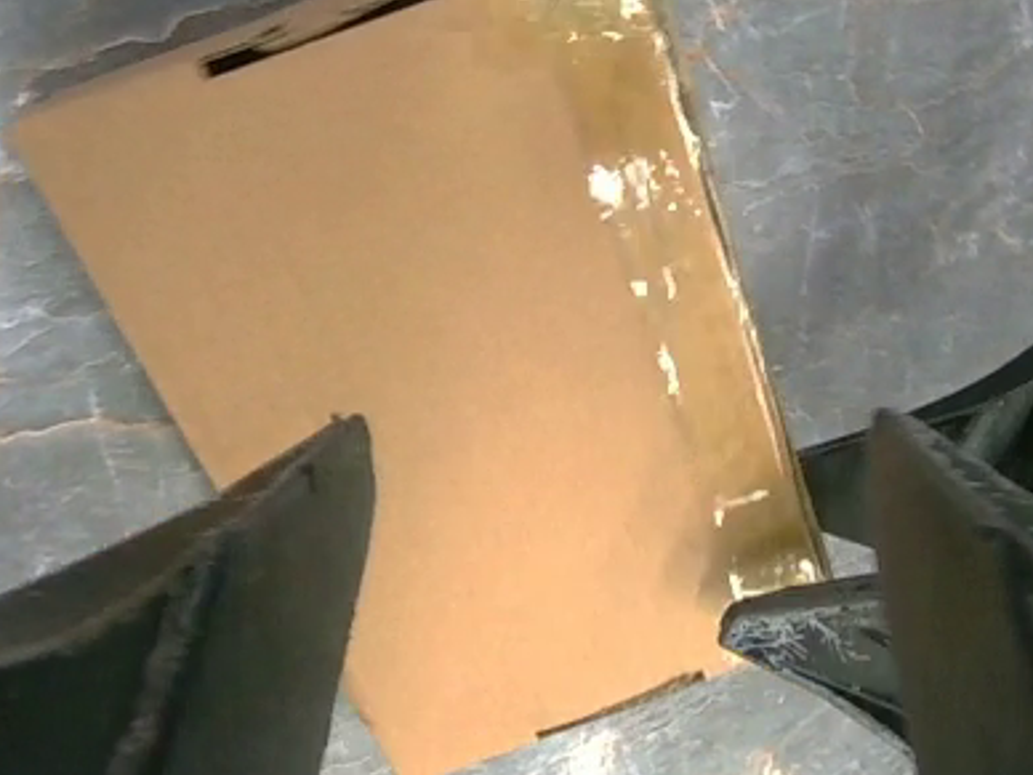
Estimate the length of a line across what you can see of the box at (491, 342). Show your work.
True size ≈ 12.8 cm
Opposite edges: (196, 454), (727, 254)
Size in pixels = √((727 − 196)² + (454 − 254)²) = 567 px
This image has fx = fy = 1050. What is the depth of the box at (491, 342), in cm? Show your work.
Depth = focal length × true size ÷ size in pixels = 1050 × 12.8 ÷ 567 = 23.7 cm
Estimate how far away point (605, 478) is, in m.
0.254
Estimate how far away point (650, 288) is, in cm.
23.4
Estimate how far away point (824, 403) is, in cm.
38.2
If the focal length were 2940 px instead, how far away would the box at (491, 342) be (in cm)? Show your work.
Depth = focal length × true size ÷ size in pixels = 2940 × 12.8 ÷ 567 = 66.4 cm
